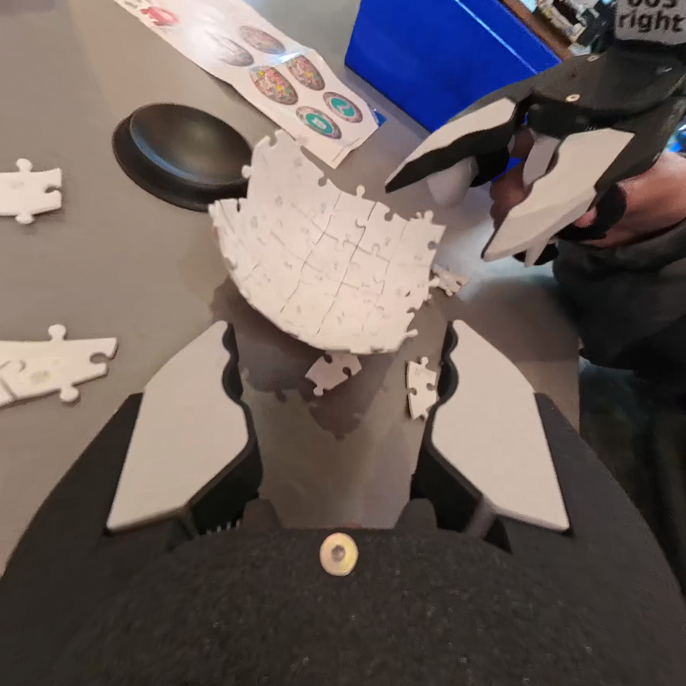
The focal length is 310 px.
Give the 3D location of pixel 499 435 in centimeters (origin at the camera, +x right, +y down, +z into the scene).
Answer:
(3.7, 2.2, 7.3)

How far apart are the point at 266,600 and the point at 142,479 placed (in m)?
0.038

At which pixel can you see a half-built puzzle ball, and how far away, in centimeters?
[325, 260], 19.6 centimeters

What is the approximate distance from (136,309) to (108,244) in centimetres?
4.0

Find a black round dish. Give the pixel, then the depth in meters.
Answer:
(180, 153), 0.187 meters

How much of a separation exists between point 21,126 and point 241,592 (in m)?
0.250

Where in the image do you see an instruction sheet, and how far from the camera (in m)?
[275, 67], 0.289 m

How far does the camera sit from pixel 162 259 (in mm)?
167

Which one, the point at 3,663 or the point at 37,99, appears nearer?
the point at 3,663

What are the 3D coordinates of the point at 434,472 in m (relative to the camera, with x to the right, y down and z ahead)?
(0.021, 0.029, 0.070)

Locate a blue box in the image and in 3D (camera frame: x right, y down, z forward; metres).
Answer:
[432,44], at (0.095, -0.316, 0.323)

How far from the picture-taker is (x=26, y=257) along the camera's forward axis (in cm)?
13.9

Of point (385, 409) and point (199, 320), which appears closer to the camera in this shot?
point (199, 320)

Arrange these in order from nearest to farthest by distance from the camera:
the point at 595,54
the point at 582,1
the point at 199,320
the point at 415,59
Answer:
the point at 199,320
the point at 595,54
the point at 415,59
the point at 582,1

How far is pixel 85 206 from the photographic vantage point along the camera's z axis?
0.527 feet

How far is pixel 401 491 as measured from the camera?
0.168 metres

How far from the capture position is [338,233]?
199 millimetres

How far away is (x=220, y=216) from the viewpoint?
0.142 m

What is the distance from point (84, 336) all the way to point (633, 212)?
0.329 m

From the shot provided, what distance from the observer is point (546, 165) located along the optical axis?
20.0 cm

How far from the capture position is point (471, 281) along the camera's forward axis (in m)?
0.285
